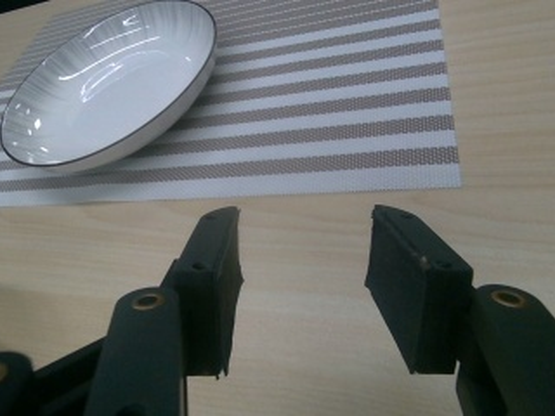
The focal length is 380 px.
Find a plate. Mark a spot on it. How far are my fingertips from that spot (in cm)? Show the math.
Where the fingertips would meet: at (299, 229), depth ~ 11.2 cm
Plate: at (110, 91), depth ~ 33.2 cm
Ahead = object depth - fingertip depth = 33.2 - 11.2 = 22.0 cm
Right of the fingertips ~ -15.0 cm
Down from the fingertips ~ -11.0 cm
Total distance = sqrt(ahead**2 + right**2 + down**2) = sqrt(22.0**2 + (-15.0)**2 + (-11.0)**2) = 28.8 cm
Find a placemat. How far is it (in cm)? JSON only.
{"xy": [318, 117], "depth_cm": 24.0}
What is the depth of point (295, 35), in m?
0.296
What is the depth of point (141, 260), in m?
0.220
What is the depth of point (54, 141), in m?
0.302
